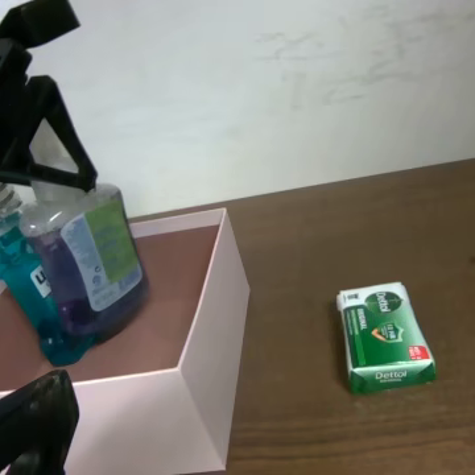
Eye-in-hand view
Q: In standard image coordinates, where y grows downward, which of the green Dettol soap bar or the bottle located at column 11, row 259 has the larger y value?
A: the green Dettol soap bar
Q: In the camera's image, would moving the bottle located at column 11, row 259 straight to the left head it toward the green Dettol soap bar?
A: no
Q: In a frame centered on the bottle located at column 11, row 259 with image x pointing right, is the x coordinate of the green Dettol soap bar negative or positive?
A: positive
